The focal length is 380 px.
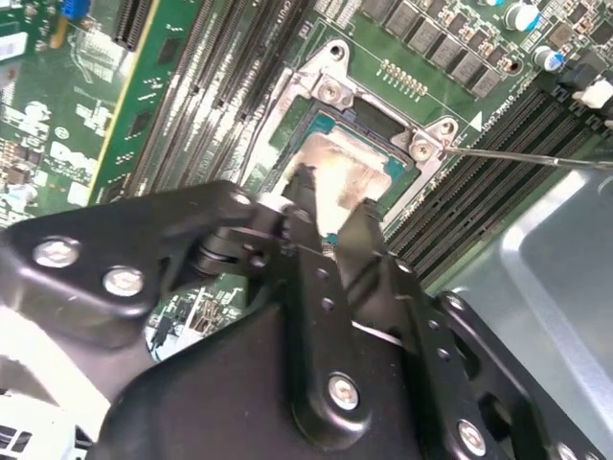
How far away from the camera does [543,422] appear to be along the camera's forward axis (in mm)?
84

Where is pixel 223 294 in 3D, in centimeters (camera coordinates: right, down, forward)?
(-4.6, 3.8, 21.7)

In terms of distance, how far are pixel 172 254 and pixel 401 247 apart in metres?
0.14

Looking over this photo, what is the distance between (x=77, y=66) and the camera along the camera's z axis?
0.14m

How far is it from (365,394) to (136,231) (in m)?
0.05

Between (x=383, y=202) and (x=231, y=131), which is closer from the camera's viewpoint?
(x=231, y=131)

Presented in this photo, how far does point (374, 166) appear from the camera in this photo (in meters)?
0.16

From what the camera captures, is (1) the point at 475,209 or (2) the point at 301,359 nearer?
(2) the point at 301,359

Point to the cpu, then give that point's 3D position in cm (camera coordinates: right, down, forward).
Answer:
(335, 163), at (1.3, -2.7, 16.0)

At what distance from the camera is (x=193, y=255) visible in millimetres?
101

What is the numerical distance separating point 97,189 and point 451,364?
0.13 meters

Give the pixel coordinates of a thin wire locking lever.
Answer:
[536, 159]

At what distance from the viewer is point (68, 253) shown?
6.4 cm

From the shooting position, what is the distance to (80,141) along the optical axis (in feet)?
0.54

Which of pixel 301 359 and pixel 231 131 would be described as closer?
pixel 301 359

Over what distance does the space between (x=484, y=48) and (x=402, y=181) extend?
6.1 centimetres

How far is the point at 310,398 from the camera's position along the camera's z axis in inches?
2.29

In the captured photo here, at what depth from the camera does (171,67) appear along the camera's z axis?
0.449 ft

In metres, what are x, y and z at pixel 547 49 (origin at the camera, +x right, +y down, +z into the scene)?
(0.090, -0.067, 0.140)
